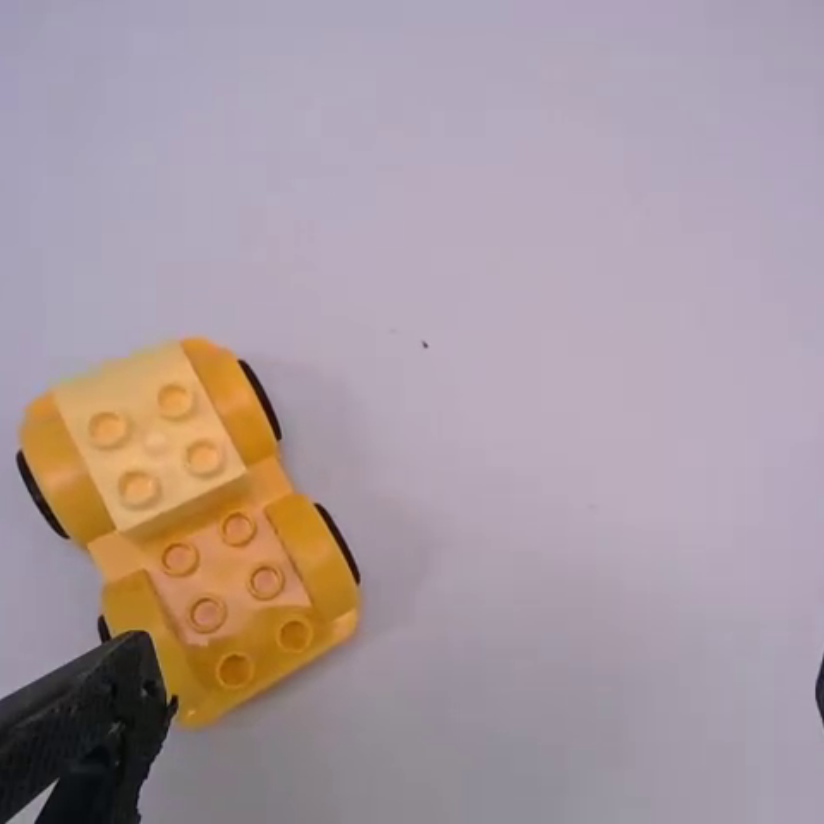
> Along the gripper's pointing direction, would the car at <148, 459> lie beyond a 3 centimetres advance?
Yes
